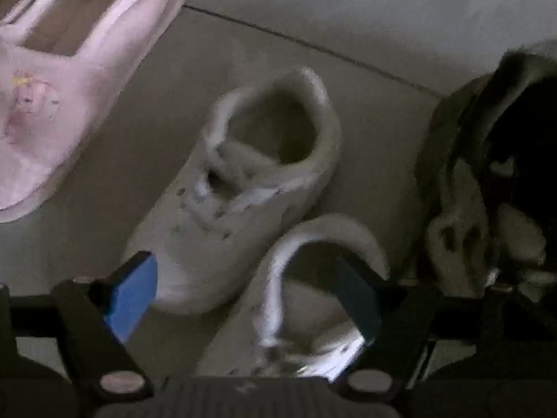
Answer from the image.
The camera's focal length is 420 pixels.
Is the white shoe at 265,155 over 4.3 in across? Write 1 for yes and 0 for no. 0
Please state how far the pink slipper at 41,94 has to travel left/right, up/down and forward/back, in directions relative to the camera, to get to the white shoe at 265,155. right by 5 in, then down by 2 in, then back by 0 in
